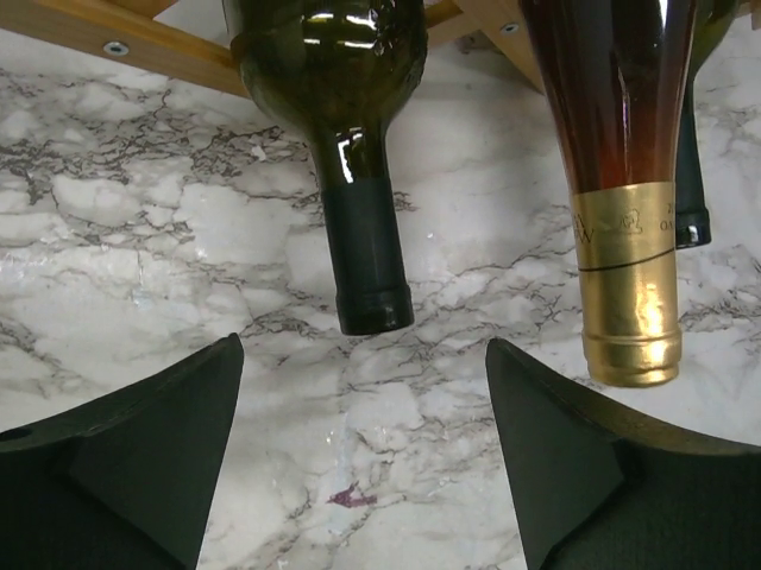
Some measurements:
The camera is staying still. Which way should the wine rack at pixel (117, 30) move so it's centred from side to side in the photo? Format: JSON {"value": "right"}
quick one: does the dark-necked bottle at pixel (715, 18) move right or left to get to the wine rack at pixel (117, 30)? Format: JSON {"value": "left"}
